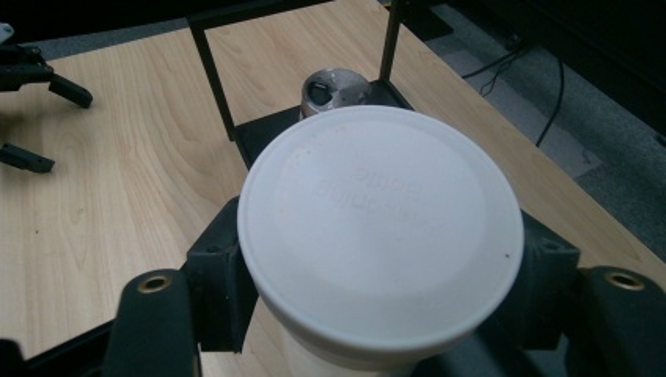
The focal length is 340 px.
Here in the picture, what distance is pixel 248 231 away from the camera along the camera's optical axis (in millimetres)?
71

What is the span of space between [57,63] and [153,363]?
0.56 m

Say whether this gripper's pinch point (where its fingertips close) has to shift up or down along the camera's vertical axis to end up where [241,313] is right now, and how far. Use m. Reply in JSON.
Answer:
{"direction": "down", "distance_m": 0.020}

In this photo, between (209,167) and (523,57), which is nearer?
(209,167)

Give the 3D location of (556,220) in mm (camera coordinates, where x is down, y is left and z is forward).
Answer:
(32, -229, 347)

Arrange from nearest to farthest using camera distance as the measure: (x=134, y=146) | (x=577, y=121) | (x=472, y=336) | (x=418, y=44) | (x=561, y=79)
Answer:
(x=472, y=336) < (x=134, y=146) < (x=418, y=44) < (x=577, y=121) < (x=561, y=79)

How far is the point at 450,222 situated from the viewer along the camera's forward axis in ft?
0.24

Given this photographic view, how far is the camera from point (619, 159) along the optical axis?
131.5cm

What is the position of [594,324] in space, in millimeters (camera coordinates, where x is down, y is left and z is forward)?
(23, -45, 59)

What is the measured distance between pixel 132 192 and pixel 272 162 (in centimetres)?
32.3

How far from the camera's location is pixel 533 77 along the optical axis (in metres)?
1.58

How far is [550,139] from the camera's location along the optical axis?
136.9cm

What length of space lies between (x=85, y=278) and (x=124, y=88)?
0.25 metres

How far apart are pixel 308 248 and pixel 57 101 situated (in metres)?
0.49

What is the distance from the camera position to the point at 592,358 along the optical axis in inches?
2.39

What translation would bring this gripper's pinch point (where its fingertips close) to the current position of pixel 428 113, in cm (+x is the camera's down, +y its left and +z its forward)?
(-10.0, -11.0, 31.2)

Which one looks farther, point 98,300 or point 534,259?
point 98,300

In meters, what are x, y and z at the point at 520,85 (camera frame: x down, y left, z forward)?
(-0.473, -0.857, 1.549)

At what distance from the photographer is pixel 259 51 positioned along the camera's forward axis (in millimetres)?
478

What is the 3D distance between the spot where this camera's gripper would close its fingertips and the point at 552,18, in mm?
195

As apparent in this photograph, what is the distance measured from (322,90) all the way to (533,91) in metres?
1.60

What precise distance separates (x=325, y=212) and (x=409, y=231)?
1.8cm

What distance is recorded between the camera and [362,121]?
88 millimetres

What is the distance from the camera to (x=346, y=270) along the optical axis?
0.218 feet

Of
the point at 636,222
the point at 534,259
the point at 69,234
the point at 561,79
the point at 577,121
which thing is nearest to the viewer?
the point at 534,259

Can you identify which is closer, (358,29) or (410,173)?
(410,173)

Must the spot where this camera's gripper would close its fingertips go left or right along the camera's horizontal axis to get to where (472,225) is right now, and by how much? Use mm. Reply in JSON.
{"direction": "right", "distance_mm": 21}
